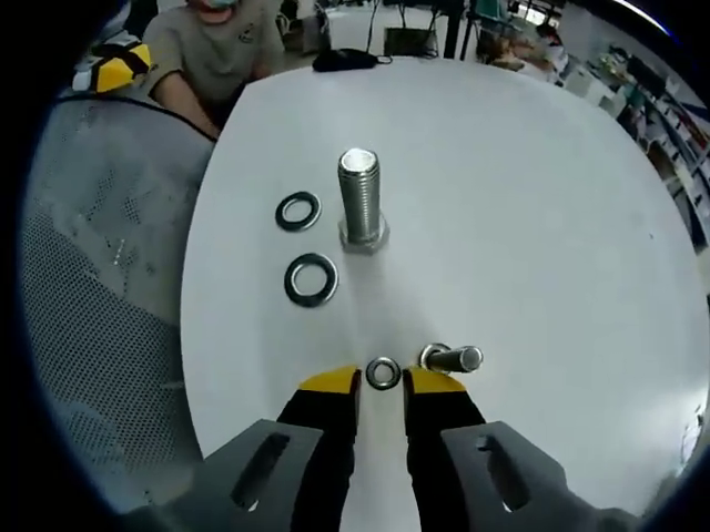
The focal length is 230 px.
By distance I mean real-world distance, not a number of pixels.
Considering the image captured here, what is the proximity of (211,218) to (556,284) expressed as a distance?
0.297m

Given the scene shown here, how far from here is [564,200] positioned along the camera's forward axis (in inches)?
6.97

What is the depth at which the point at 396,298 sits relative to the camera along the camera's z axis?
0.143 m

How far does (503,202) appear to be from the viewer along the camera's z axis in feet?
0.566

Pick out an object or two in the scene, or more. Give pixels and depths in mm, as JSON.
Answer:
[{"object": "upright threaded steel stud", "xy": [359, 197], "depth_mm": 109}, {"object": "small silver metal washer", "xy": [383, 374], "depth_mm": 125}]

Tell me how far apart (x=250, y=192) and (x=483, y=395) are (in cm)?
23.8

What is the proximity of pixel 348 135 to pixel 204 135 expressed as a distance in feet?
0.674

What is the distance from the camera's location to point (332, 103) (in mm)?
240

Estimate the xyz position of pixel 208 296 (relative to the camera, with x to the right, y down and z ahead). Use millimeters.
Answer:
(-124, 22, 145)

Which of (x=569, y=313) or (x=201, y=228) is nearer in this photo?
(x=569, y=313)

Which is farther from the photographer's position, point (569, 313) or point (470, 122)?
point (470, 122)

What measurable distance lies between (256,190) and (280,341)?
13.4 cm

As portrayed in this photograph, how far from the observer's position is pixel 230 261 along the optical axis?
15.6 cm

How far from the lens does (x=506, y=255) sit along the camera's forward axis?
6.01 inches

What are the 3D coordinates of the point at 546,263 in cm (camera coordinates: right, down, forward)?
(13.8, -0.3, 15.0)

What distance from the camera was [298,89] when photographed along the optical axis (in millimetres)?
270

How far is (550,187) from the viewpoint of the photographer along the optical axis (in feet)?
0.599

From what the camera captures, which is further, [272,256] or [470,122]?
[470,122]
